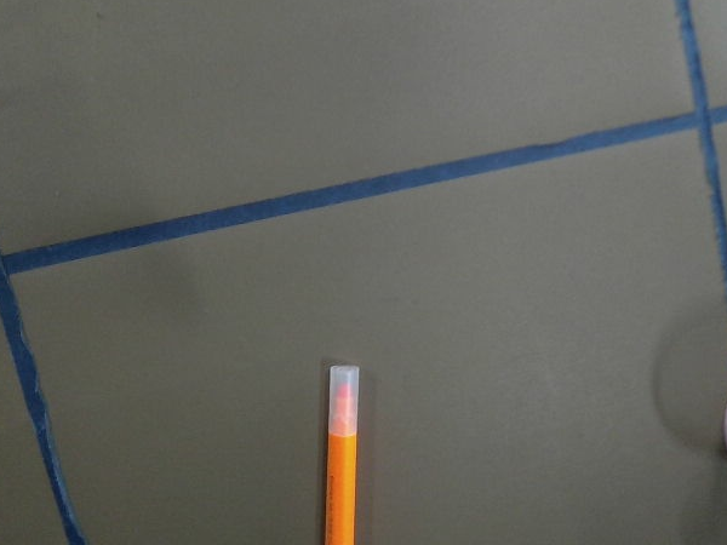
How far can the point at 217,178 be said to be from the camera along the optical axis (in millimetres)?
294

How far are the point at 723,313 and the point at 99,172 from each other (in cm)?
37.0

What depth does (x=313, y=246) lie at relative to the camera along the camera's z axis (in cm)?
30.4

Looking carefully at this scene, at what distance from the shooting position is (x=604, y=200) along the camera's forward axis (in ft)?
1.082

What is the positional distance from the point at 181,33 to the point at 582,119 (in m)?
0.224

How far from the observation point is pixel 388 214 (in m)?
0.310

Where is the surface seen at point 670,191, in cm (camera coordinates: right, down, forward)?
(18.5, -4.9, 33.7)

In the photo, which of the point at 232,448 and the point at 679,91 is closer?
the point at 232,448

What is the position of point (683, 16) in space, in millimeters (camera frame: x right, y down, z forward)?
(191, -153, 332)

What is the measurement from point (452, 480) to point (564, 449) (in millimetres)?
71

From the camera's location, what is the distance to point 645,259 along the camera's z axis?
1.104 feet

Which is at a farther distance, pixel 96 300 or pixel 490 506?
pixel 490 506

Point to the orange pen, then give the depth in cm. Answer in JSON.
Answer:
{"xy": [342, 468], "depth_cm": 30.8}

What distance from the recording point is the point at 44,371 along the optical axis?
0.934ft

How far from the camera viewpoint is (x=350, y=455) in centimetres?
30.9

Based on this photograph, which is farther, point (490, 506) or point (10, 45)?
point (490, 506)

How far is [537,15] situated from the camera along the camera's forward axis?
0.317 meters

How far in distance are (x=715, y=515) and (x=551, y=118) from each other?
273 mm
